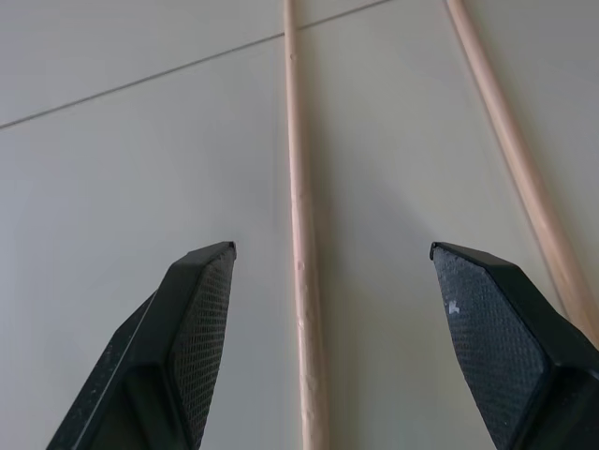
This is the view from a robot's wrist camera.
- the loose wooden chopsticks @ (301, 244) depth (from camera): 124mm.
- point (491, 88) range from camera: 145mm.
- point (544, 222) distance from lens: 125mm.
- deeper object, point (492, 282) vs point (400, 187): Point (400, 187).
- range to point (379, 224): 126mm.
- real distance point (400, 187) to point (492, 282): 65mm.
